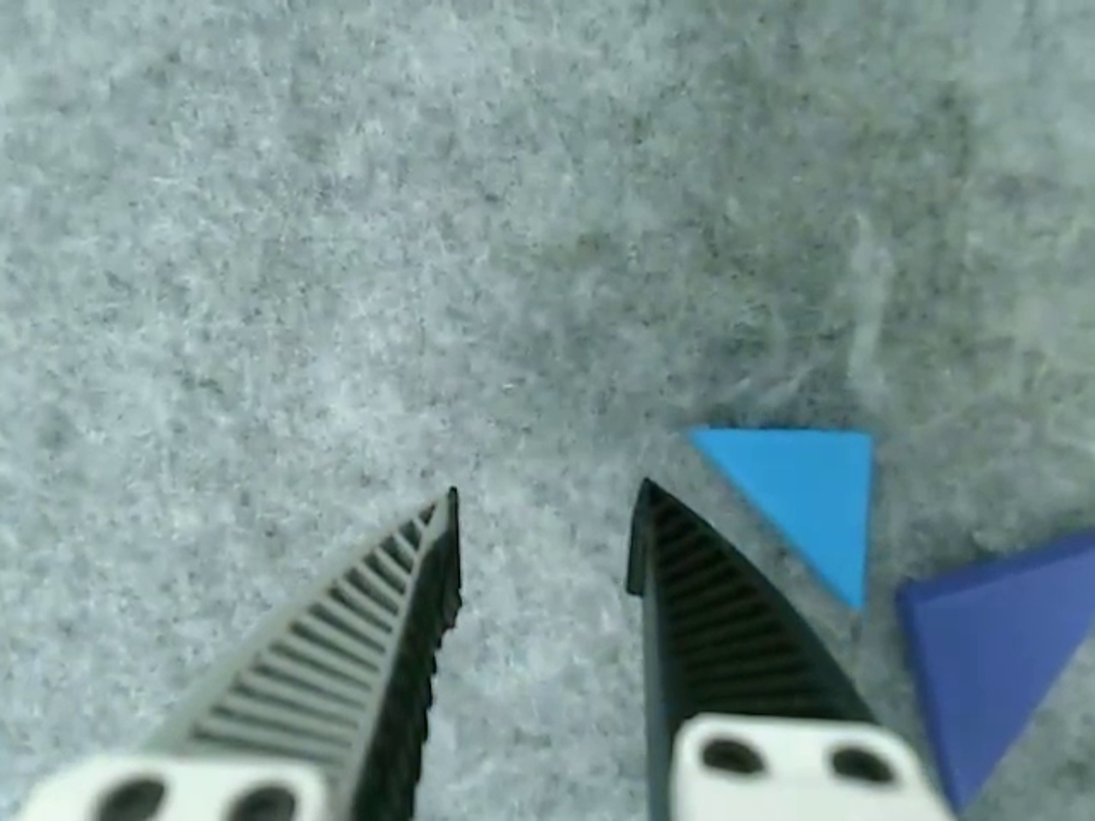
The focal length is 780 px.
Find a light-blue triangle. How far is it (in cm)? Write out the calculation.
Position in the image: (798, 488)
Edge pixels: (774, 521), (865, 435)
Size in pixels = sqrt((865 - 774)**2 + (521 - 435)**2) = 125 px
Actual size ~ 2.2 cm
Depth = focal length * actual size / size in pixels = 780 * 2.2 / 125 = 13.7 cm
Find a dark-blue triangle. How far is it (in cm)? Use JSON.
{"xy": [993, 643], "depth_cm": 14.3}
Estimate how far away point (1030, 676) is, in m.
0.14
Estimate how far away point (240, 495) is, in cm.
14.7
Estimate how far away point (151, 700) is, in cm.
15.2
